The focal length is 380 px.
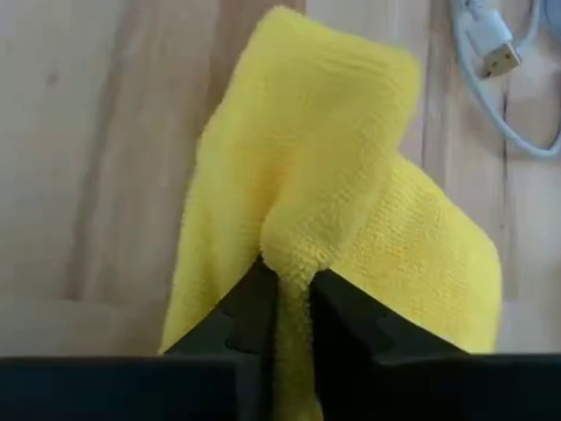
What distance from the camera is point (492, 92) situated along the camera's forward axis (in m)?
0.22

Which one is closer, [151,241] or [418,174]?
[151,241]

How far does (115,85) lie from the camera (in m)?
0.10

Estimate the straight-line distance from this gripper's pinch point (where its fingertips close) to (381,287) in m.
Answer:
0.03

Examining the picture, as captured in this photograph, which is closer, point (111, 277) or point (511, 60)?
point (111, 277)

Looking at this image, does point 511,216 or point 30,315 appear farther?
point 511,216

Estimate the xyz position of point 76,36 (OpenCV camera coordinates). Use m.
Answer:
(-0.055, -0.047, 0.098)

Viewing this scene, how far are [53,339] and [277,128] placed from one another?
0.08m

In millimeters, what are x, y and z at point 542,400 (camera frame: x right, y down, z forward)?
(25, 18, 37)

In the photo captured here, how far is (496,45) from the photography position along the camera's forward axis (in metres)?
0.21

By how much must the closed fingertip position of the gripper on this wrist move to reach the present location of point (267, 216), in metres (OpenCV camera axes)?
(-0.007, -0.017, -0.011)

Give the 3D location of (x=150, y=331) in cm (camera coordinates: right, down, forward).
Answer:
(-3.6, 3.3, 10.2)

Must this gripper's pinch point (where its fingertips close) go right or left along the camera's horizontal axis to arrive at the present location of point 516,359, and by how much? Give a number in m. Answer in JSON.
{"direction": "right", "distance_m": 0.019}

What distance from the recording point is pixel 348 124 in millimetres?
102

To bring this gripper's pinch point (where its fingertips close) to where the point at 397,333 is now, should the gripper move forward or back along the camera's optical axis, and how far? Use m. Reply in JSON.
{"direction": "back", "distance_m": 0.044}

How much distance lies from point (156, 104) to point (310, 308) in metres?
0.07

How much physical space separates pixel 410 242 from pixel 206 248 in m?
0.07

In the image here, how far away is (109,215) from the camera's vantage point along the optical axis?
99 mm

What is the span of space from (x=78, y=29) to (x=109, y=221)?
53mm

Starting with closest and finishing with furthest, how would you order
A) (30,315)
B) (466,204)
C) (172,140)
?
(30,315) → (172,140) → (466,204)

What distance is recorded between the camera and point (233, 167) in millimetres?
106

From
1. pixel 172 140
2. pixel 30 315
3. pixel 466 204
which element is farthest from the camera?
pixel 466 204

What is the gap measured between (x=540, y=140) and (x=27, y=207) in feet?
0.92

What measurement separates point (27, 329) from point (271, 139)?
0.08 meters

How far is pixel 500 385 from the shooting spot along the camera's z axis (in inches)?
1.45

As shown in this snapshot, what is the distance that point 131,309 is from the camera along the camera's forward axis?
10.0 centimetres

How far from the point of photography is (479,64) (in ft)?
0.71
